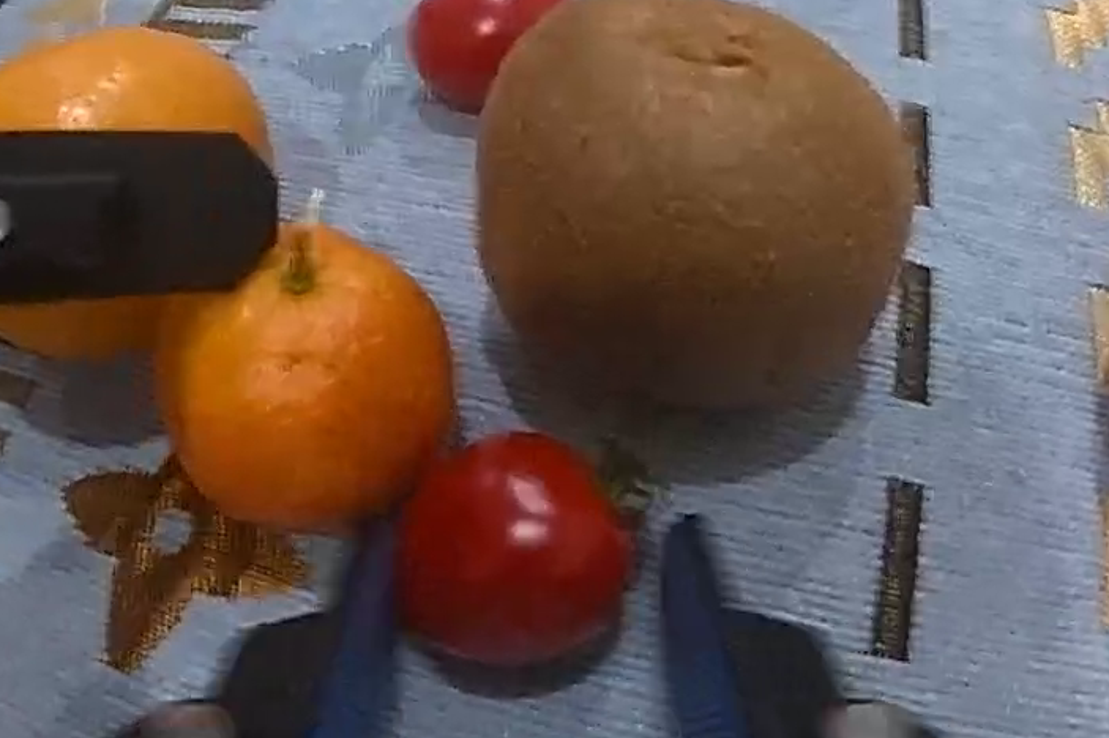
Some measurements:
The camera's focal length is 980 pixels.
> Would a computed width ratio of the red tomato at [513, 551] over the brown kiwi above one be a mistake?
yes
> Two boxes are each made to snugly fit one item, the brown kiwi or the red tomato at [513, 551]. Which box is made for the brown kiwi, the bigger box or the smaller box?
the bigger box
> If a laser dot intended for the red tomato at [513, 551] fell on the mandarin at [308, 377], would the dot be off to the right or left of where it should be?
left
> Relative to the mandarin at [308, 377], is steering to the right a move toward or away from it?
away from
